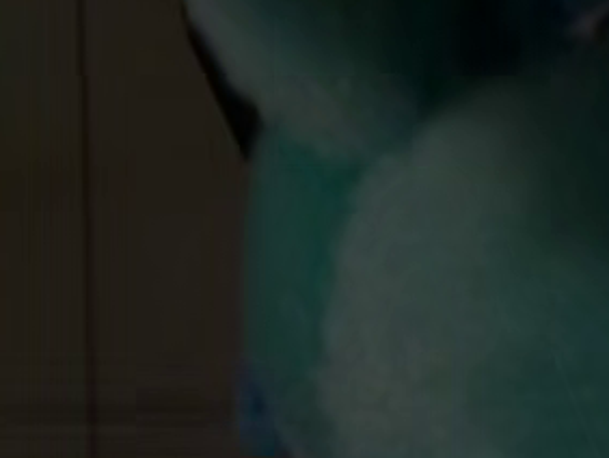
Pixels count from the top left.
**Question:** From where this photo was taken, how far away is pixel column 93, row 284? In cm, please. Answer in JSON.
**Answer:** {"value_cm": 71.1}

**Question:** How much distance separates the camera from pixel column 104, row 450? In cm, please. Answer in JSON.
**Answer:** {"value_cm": 69.5}

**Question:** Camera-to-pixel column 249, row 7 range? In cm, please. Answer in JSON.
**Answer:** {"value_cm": 6.8}

